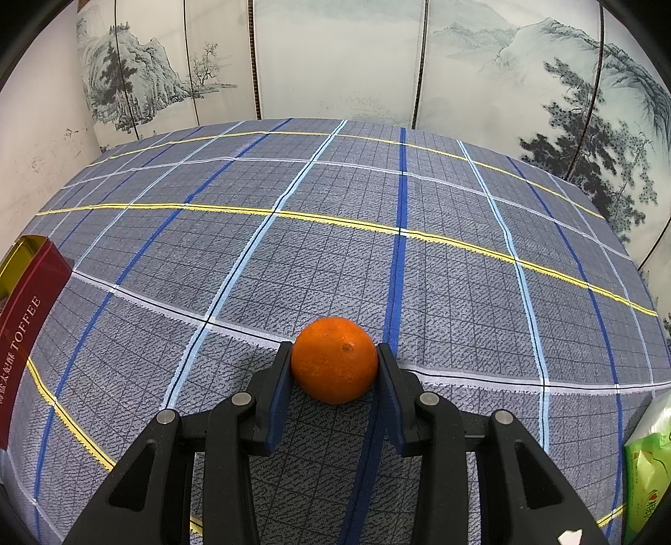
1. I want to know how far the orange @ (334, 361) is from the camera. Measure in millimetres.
The orange @ (334, 361) sits 97 mm from the camera.
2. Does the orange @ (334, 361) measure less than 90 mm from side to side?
yep
